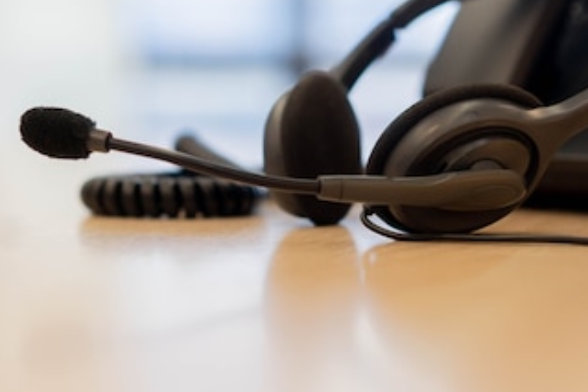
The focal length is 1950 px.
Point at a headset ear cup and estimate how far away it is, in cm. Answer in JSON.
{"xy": [446, 137], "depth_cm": 63.4}
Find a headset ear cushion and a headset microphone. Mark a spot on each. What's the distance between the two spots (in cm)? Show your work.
Headset ear cushion: at (437, 105), depth ~ 65.2 cm
Headset microphone: at (327, 188), depth ~ 62.1 cm
Difference in the image plane ~ 4.6 cm
Depth difference = 65.2 - 62.1 = 3.1 cm
Total distance = sqrt(difference in the image plane**2 + depth difference**2) = sqrt(4.6**2 + 3.1**2) = 5.5 cm
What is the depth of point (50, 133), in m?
0.627
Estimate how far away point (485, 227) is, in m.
0.656
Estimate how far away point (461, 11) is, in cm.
83.7
